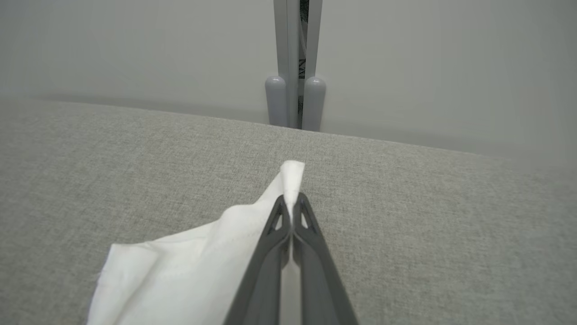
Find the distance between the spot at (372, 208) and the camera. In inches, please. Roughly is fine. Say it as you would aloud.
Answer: five inches
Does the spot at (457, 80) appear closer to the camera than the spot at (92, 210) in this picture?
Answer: no
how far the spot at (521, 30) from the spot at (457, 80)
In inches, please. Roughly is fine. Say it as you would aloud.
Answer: four inches
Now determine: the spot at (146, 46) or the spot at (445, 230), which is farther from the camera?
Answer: the spot at (146, 46)
